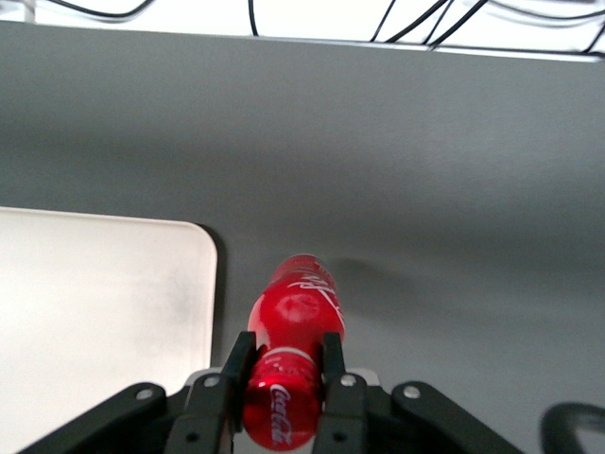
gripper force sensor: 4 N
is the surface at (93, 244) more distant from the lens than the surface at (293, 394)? Yes.
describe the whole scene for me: a black two-fingered gripper is holding a red coca-cola bottle over a plain grey surface. a pale, round-cornered tray or board sits to the left. some dark cables run across a bright white area at the top.
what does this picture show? a robot gripper with a red coca-cola bottle between its black fingers, next to a pale flat tray on a grey surface.
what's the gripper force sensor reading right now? the gripper force sensor reads 4 N.
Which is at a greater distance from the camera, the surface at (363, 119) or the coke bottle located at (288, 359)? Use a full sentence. Measured from the camera, the farther of the surface at (363, 119) and the coke bottle located at (288, 359) is the surface at (363, 119).
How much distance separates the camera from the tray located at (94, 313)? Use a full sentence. In this image, the depth of the tray located at (94, 313) is roughly 0.372 m.
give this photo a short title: gripper holding a red coke bottle
